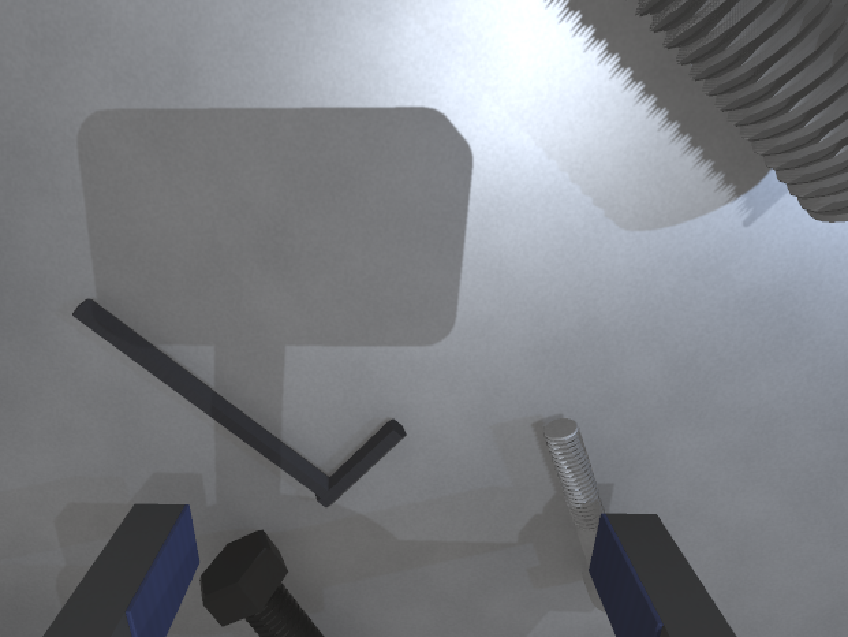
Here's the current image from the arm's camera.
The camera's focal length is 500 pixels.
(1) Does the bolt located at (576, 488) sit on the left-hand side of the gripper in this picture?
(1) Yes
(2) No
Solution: (2)
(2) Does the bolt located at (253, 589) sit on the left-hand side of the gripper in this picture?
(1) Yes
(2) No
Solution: (1)
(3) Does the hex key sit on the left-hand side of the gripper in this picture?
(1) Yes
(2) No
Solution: (1)
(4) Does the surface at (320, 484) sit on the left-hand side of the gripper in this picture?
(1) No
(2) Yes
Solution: (2)
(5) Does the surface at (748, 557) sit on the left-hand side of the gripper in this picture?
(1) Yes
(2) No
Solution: (2)
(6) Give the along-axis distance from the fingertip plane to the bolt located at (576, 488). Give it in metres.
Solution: 0.006m
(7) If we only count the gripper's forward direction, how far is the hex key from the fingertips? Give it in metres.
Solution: 0.013m
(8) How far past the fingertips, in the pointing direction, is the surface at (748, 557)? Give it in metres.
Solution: 0.014m
